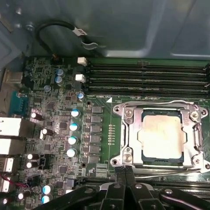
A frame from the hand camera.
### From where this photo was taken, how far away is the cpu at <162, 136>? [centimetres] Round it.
About 17 cm

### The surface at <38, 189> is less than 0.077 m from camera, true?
No

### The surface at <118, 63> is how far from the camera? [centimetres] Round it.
About 20 cm

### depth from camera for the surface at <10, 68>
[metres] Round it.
About 0.19 m

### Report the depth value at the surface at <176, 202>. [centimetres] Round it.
About 10 cm

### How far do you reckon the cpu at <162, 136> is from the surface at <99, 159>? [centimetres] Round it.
About 7 cm

